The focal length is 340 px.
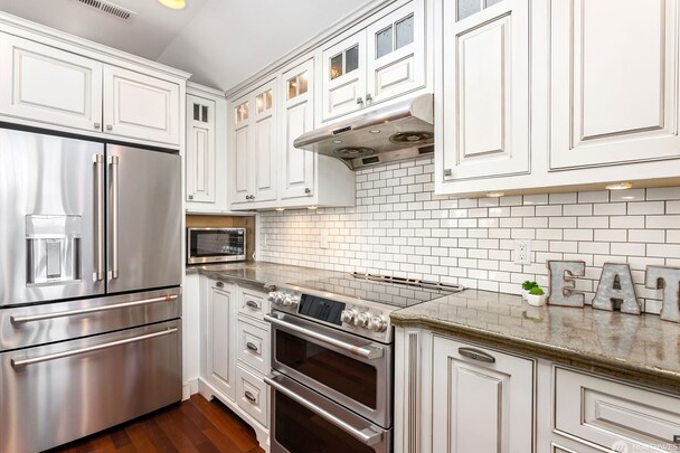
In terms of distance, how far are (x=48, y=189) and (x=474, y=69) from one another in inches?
93.1

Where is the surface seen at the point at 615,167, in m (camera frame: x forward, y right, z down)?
(1.14, 0.91, -0.20)

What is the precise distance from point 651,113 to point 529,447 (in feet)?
3.63

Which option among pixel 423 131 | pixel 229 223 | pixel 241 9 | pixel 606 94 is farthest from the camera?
pixel 229 223

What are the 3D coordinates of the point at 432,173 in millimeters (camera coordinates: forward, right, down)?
(2017, 540, -307)

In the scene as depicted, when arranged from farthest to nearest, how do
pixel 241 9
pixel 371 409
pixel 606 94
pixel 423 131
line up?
pixel 241 9 > pixel 423 131 > pixel 371 409 > pixel 606 94

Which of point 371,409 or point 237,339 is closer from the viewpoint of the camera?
point 371,409

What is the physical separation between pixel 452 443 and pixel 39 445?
232cm

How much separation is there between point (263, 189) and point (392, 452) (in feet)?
6.37

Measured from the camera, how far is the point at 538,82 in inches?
50.9

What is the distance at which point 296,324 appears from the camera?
1.78 metres

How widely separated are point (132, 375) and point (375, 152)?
222 cm

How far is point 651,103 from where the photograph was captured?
1.08 m

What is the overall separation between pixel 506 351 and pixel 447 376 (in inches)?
9.6

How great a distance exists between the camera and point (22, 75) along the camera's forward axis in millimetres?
1936

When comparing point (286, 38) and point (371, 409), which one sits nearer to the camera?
point (371, 409)

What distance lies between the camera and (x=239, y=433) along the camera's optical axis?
87.3 inches

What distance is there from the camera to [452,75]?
1531mm

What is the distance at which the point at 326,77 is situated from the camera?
2.15m

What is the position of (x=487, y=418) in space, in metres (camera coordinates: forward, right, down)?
(1.15, 0.49, 0.65)

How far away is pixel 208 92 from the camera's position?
299cm

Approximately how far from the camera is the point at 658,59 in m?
1.07

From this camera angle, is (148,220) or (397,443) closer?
(397,443)
